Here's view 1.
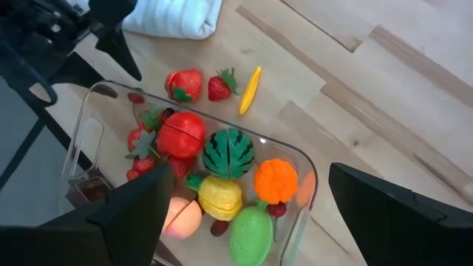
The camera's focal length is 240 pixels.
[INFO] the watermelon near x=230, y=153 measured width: 5.6 centimetres
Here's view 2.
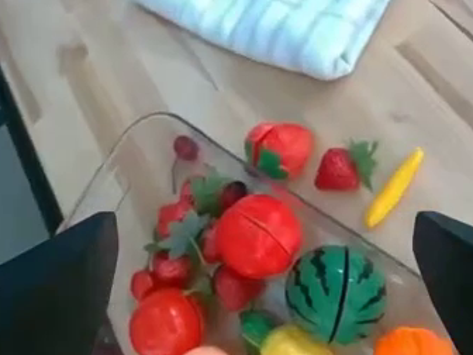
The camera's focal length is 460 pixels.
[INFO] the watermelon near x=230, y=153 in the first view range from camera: 26.1 centimetres
